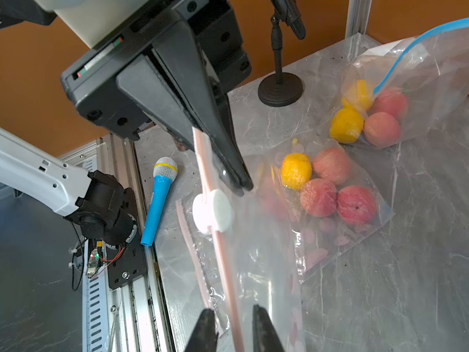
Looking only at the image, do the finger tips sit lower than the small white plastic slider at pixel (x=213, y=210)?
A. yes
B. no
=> A.
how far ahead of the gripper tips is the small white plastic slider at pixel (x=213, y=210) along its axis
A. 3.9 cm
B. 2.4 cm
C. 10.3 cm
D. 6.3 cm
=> B.
